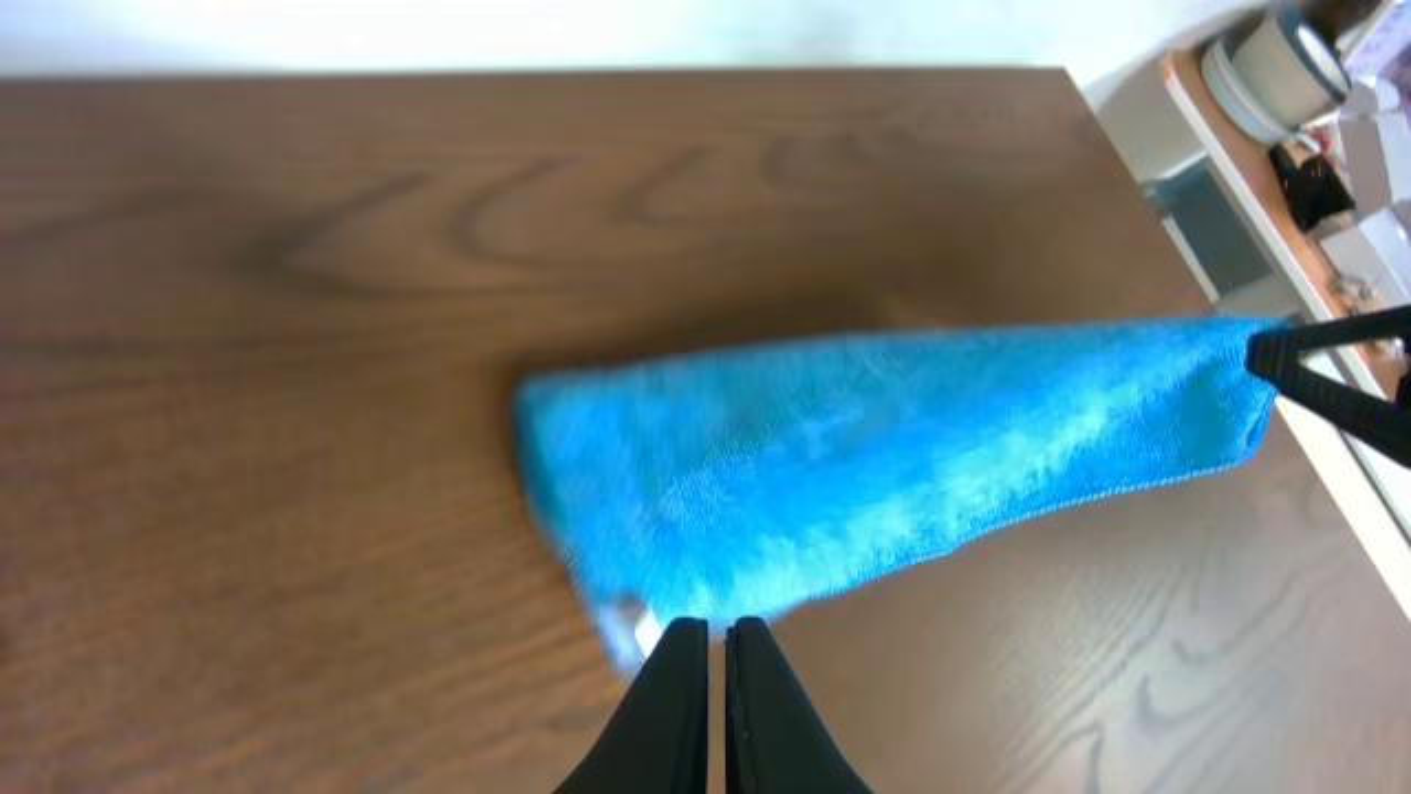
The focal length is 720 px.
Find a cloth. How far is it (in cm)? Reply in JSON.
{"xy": [752, 475], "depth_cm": 32.2}
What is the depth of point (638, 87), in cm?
48.7
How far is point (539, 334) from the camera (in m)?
0.38
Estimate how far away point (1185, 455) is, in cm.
30.5
